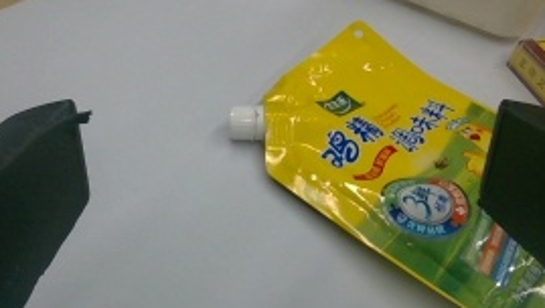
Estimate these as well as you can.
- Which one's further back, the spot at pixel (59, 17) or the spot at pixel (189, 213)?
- The spot at pixel (59, 17)
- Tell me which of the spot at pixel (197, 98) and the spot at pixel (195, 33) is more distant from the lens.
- The spot at pixel (195, 33)
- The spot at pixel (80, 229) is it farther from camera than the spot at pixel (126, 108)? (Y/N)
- N
